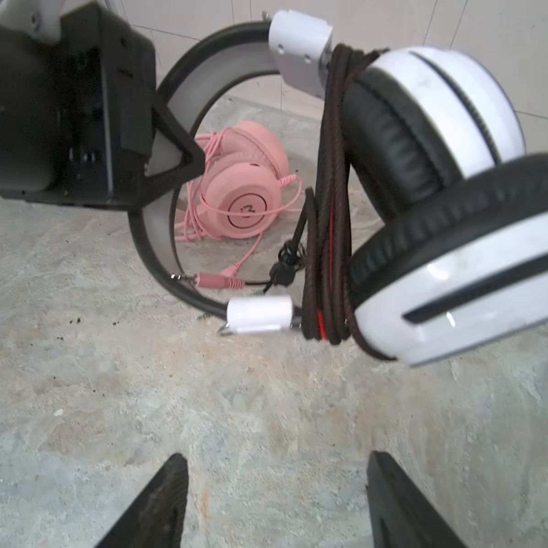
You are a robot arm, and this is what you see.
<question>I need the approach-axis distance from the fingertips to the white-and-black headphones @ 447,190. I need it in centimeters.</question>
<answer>4.2 cm</answer>
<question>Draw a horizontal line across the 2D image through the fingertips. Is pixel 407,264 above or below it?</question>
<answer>above</answer>
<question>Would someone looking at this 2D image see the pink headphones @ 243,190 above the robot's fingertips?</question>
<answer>yes</answer>
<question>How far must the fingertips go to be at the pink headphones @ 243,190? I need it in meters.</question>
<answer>0.317 m</answer>
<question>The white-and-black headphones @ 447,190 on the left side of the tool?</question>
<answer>no</answer>
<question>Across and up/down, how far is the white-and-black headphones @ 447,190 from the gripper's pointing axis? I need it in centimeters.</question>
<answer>right by 5.7 cm, up by 7.1 cm</answer>
